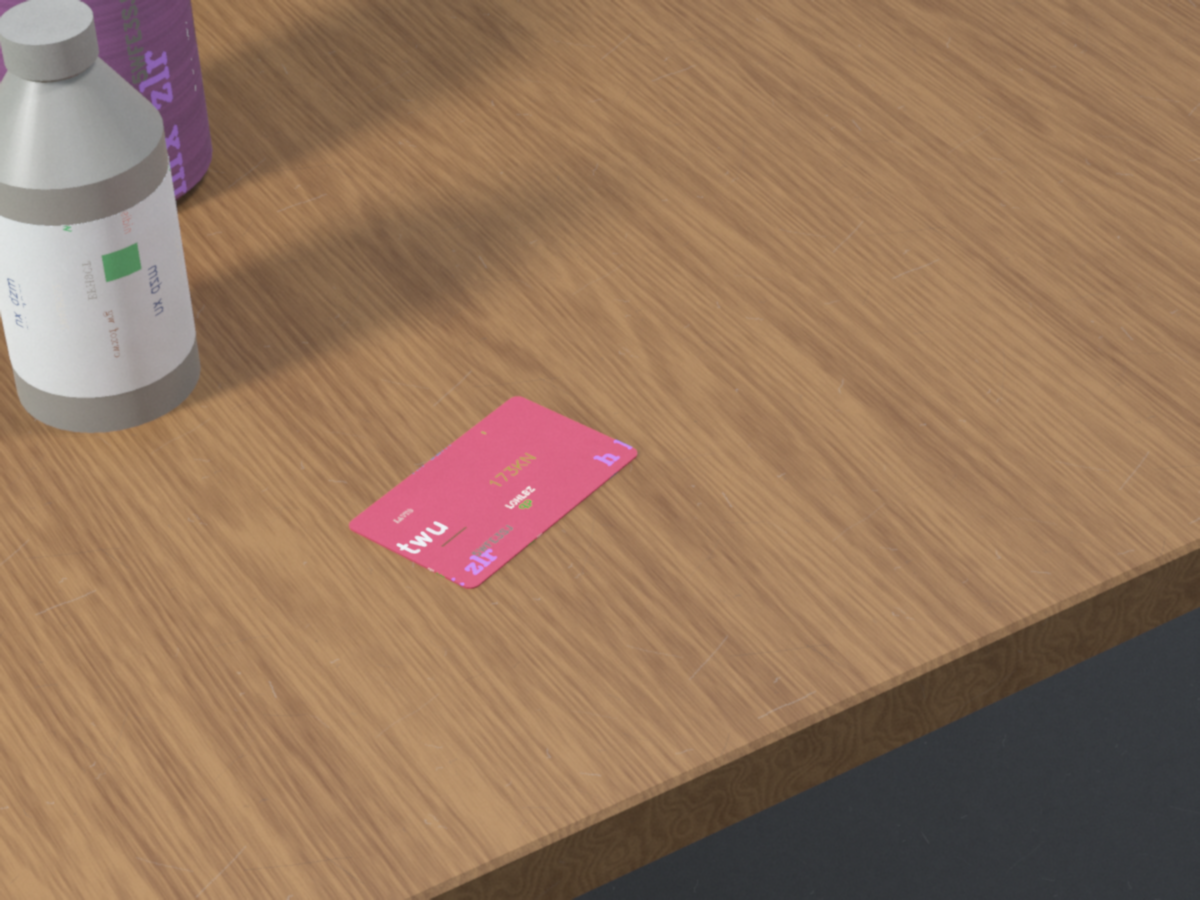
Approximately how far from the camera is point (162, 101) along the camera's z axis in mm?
1080

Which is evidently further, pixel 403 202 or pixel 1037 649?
pixel 403 202

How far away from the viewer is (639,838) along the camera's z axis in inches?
34.15

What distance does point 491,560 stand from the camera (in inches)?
37.11

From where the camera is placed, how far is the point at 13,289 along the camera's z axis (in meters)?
0.98

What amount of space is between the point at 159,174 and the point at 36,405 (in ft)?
0.32

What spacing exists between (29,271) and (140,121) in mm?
61

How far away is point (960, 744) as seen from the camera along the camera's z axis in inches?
84.62

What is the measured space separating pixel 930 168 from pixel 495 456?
0.23 m

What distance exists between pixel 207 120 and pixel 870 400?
288mm

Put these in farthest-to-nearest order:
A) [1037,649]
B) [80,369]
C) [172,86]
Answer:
[172,86] > [80,369] > [1037,649]

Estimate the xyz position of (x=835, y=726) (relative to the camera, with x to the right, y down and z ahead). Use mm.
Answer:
(70, 82, 888)

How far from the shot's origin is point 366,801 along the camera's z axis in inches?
33.92

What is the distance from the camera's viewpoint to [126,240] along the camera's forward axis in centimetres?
96.5

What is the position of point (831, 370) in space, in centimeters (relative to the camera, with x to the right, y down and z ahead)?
(7.9, -2.7, 101.5)

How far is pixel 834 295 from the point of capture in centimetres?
105.0

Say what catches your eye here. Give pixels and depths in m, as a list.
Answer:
- card (493, 491): 0.970 m

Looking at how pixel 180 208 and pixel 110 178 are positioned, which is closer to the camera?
pixel 110 178
